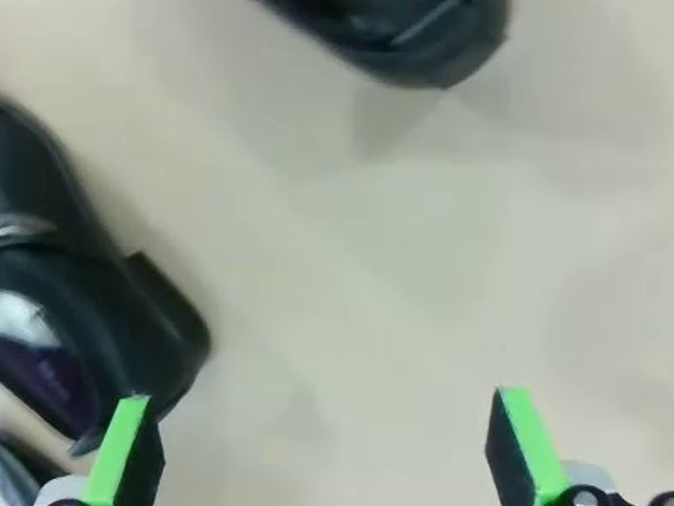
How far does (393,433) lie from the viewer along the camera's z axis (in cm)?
34.3

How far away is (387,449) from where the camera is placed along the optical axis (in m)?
0.348

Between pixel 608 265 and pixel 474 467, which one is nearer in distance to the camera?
pixel 608 265

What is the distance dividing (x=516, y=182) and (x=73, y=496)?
0.768 feet

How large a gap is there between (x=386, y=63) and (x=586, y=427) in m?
0.232

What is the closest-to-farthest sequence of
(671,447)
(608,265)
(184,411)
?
(608,265) < (671,447) < (184,411)

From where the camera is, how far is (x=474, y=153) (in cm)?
27.7

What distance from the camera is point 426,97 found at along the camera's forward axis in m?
0.273

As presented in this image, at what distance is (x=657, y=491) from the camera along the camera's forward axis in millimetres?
315

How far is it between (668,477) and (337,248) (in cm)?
23.6

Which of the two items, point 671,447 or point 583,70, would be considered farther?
point 671,447

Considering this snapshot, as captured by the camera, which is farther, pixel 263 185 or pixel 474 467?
pixel 474 467

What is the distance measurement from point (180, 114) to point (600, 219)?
21.4 cm

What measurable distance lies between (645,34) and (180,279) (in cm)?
27.2

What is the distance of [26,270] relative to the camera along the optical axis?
0.884ft

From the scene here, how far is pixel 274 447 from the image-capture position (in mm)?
370

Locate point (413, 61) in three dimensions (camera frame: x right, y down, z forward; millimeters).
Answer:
(24, -58, 182)

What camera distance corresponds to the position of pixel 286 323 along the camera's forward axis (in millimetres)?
334

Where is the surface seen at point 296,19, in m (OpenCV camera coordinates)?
(-0.013, -0.078, 0.197)

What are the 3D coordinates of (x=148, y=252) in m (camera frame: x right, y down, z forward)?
(-0.107, 0.000, 0.341)

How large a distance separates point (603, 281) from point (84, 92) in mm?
291

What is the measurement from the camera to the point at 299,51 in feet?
0.918

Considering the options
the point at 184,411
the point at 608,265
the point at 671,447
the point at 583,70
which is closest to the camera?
the point at 583,70
